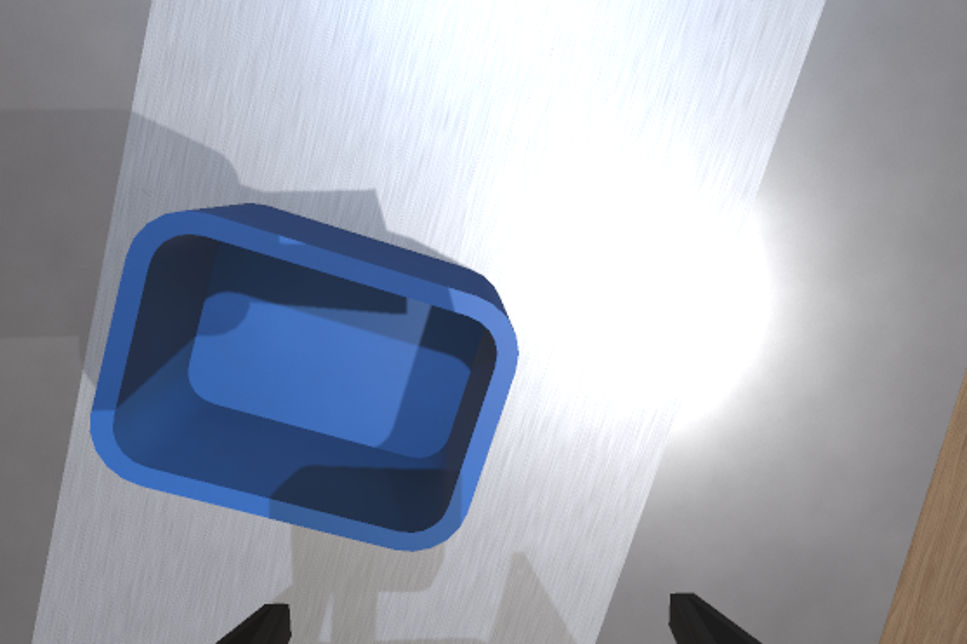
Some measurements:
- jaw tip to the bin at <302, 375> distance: 6.6in
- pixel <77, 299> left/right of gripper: Left
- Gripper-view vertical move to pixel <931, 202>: Up
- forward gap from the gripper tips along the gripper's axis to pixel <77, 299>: 6.0in
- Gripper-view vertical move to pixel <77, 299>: Up
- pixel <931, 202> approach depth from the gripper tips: 6.5in
